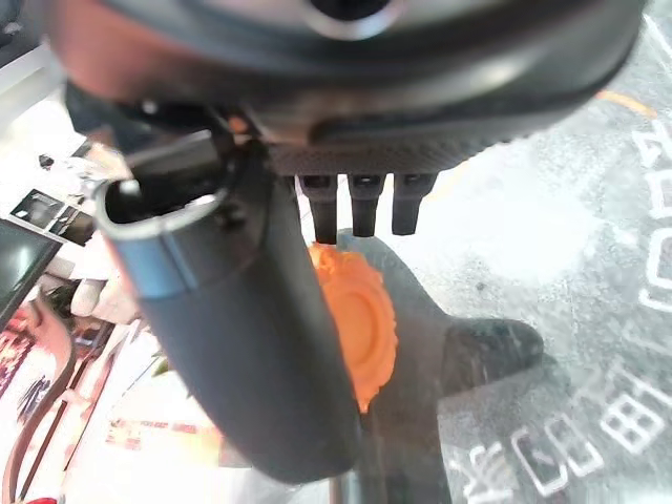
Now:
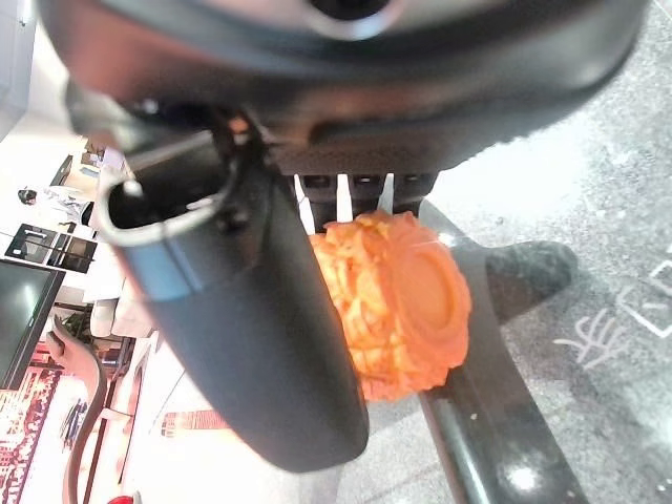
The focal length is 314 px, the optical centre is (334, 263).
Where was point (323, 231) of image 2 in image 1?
hidden
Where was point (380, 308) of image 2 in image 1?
hidden
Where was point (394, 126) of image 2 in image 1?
on the gripper
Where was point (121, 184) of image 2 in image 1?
on the gripper
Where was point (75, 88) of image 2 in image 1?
on the gripper
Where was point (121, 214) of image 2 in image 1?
on the gripper
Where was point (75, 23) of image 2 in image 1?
on the gripper
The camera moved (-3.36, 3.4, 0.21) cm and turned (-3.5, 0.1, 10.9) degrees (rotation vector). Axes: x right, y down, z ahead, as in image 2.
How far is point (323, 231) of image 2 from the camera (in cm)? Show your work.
Same point in image 1: hidden, so can't triangulate
Estimated depth ≈ 13.1 cm
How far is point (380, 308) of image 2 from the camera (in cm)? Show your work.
Same point in image 1: hidden, so can't triangulate
Estimated depth ≈ 9.6 cm
